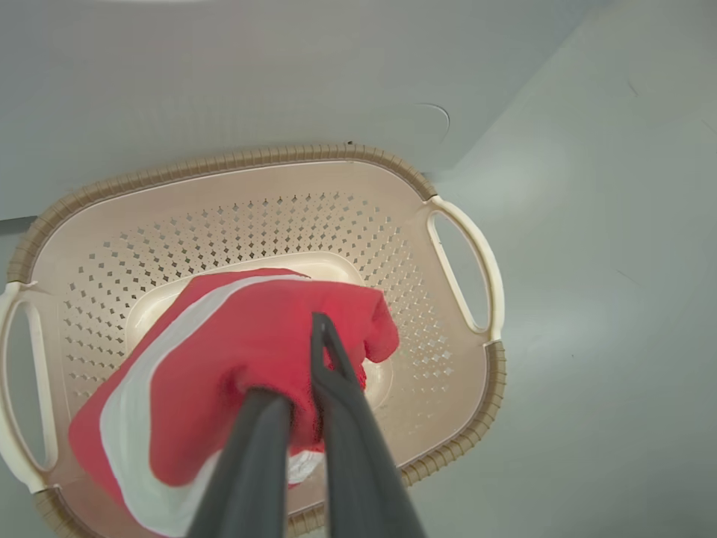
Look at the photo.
Input: Need depth of the point at x=78, y=227 from the camera. Give it in millimeters.
Output: The camera is 204 millimetres from the point at x=78, y=227.
Input: Depth estimate for the point at x=715, y=287, please. Give it in millimeters.
Output: Roughly 559 millimetres.
Input: how far away is the point at x=312, y=70 from the camera in this shot
Give it in millimeters.
Output: The camera is 233 millimetres from the point at x=312, y=70.
Input: Find the depth of the point at x=694, y=110. Give it in millimeters.
Output: 730 millimetres, roughly.
